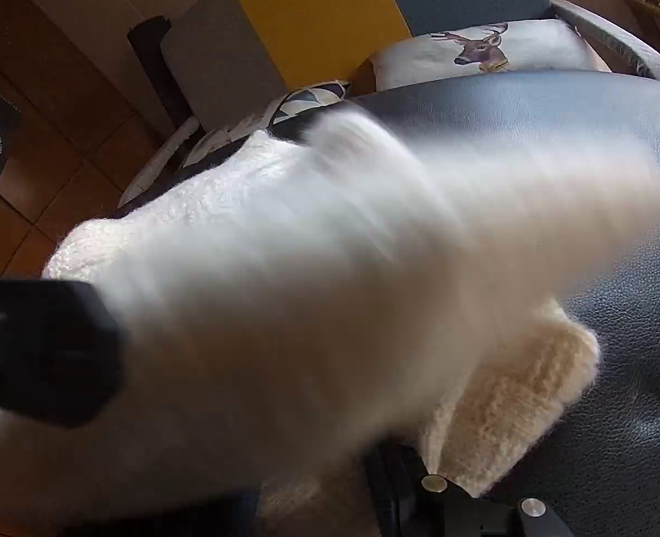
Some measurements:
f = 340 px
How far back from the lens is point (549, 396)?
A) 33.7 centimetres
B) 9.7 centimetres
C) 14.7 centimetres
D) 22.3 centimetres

B) 9.7 centimetres

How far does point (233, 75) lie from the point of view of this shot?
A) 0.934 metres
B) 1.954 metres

A) 0.934 metres

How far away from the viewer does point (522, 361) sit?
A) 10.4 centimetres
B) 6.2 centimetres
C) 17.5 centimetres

A) 10.4 centimetres

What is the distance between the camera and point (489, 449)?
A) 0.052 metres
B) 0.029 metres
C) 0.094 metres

C) 0.094 metres

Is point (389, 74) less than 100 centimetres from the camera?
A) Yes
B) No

A) Yes

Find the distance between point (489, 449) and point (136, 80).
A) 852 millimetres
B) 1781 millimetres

B) 1781 millimetres

